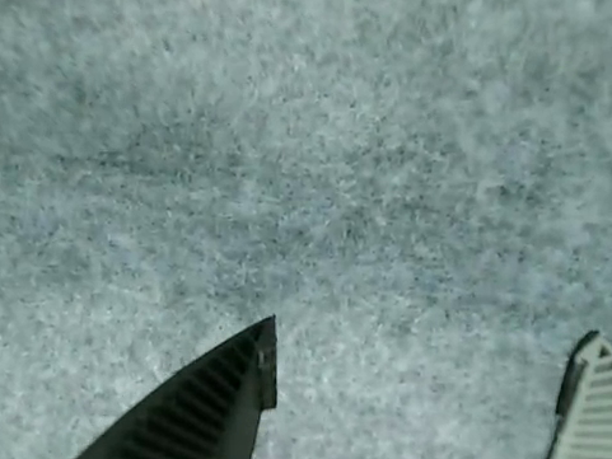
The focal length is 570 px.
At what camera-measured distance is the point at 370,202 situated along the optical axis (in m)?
0.13

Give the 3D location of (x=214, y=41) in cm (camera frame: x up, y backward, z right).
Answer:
(4.2, -12.9, -2.0)

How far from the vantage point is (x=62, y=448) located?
140 mm

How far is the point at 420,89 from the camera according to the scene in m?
0.13

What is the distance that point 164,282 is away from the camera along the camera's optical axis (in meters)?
0.13

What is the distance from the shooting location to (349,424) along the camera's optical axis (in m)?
0.13

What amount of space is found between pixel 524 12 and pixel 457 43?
0.049 feet

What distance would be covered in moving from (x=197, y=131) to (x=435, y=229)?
0.06 meters

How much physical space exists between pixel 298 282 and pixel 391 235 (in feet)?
0.08

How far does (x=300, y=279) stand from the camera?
132mm

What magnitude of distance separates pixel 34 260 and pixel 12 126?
0.103ft

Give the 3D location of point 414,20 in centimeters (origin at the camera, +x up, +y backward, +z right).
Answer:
(4.5, -12.6, 2.3)

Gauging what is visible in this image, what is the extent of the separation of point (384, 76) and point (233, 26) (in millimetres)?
35

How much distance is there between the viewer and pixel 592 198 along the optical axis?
0.410ft

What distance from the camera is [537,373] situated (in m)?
0.13

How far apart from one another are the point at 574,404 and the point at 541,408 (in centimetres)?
3.6

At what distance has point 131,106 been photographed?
132 millimetres

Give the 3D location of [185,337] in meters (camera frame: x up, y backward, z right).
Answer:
(-0.026, -0.135, -0.029)
